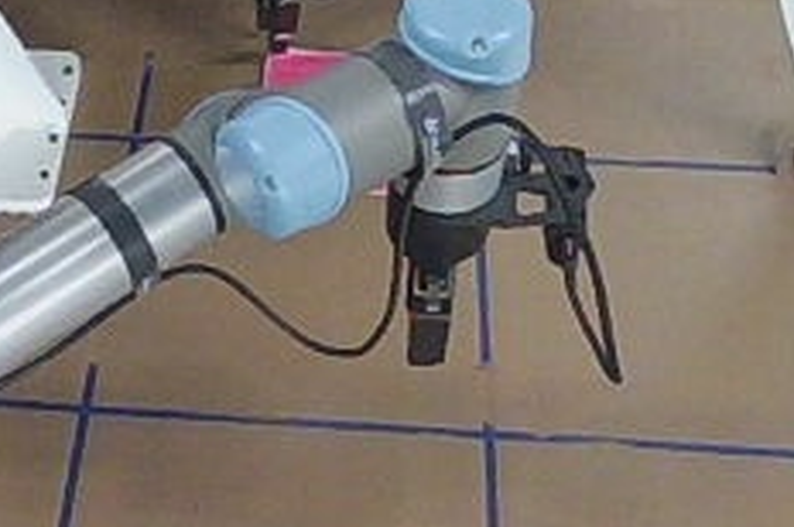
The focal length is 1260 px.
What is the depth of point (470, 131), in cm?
74.8
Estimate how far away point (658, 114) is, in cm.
151.2
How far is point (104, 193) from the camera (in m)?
0.806
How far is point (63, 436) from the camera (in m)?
1.232
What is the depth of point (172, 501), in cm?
119.0
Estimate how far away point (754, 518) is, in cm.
118.4
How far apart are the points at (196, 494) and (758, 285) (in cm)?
65.0
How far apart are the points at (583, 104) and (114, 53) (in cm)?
57.7
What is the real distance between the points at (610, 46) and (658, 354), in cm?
49.9
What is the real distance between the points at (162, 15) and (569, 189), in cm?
92.6
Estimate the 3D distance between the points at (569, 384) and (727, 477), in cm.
17.5
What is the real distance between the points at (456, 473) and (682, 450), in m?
0.223
